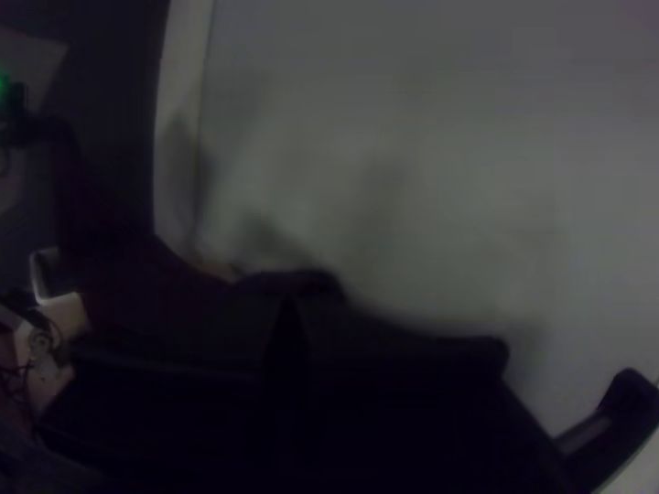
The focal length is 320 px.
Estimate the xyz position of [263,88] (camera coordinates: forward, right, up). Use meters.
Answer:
(0.954, -0.218, 0.538)

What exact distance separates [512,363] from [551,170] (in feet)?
1.528

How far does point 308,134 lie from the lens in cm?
88.7

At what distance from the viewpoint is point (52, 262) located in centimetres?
82.4

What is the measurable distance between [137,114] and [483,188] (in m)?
1.747

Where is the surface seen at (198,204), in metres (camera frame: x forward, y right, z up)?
(1.345, -0.601, 0.188)

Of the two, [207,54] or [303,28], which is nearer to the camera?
[303,28]

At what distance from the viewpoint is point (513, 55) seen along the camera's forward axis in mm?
506

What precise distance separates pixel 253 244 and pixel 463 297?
0.762 m

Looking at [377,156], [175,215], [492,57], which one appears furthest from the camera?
[175,215]

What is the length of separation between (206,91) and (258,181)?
52.4 centimetres

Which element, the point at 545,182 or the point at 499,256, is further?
the point at 499,256

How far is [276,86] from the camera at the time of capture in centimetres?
91.7

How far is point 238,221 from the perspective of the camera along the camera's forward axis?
3.856 feet

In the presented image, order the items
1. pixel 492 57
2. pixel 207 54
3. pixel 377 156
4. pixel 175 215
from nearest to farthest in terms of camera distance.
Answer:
pixel 492 57 < pixel 377 156 < pixel 207 54 < pixel 175 215

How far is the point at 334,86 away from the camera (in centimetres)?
79.6

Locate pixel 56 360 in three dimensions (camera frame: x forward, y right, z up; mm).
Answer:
(477, -600, -290)

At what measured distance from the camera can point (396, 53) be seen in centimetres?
66.8

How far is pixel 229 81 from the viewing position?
104.9 centimetres

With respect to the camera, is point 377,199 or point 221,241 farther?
point 221,241

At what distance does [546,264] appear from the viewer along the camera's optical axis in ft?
1.886

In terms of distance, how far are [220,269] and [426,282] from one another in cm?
71.8

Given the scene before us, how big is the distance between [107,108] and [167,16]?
66.3 centimetres
